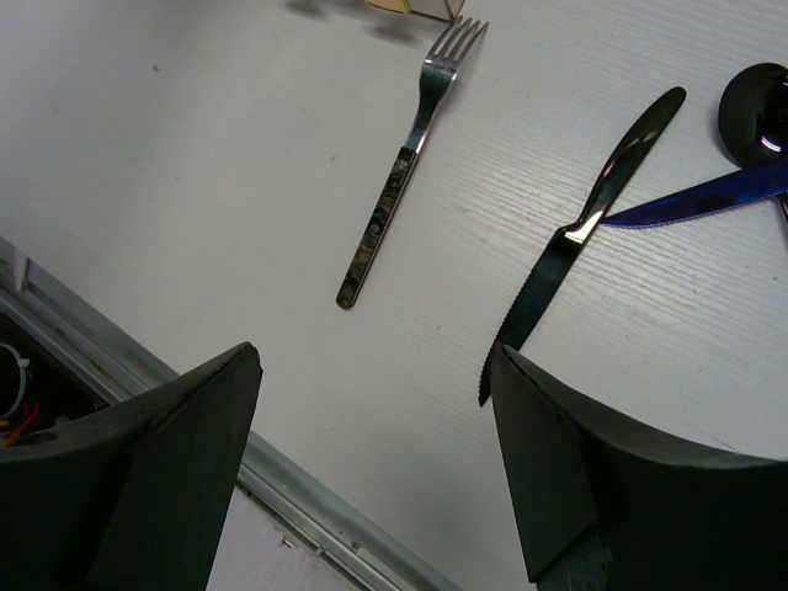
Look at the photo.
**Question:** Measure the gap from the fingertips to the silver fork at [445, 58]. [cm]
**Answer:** The silver fork at [445, 58] is located 23.8 cm from the end effector's fingertips.

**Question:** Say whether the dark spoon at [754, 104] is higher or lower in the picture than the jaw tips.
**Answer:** The dark spoon at [754, 104] is higher in the picture.

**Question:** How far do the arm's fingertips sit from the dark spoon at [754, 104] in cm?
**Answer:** The dark spoon at [754, 104] sits 24.8 cm from the gripper's fingertips.

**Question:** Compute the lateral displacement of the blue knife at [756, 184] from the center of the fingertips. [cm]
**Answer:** To be in line with the blue knife at [756, 184], the fingertips should slide 20.0 cm to the right.

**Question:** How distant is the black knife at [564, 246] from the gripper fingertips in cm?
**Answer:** The distance from the fingertips to the black knife at [564, 246] is 18.4 cm.

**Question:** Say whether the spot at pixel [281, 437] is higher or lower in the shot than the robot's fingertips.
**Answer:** In the shot, the spot at pixel [281, 437] appears lower than the robot's fingertips.

